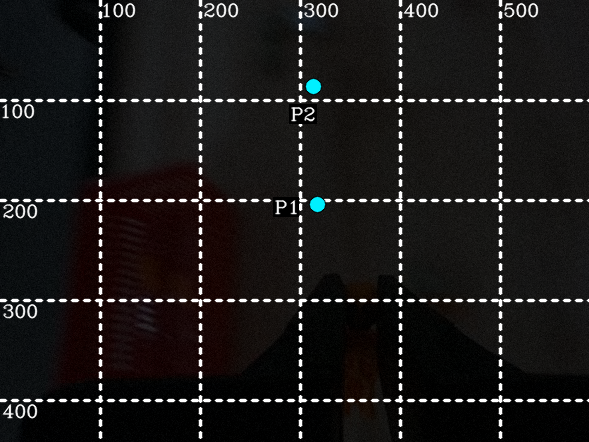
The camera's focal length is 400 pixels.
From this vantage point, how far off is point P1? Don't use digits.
two hundred seventy-five millimetres
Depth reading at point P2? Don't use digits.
two hundred ninety-eight millimetres
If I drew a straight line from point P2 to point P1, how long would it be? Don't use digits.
ninety-two millimetres
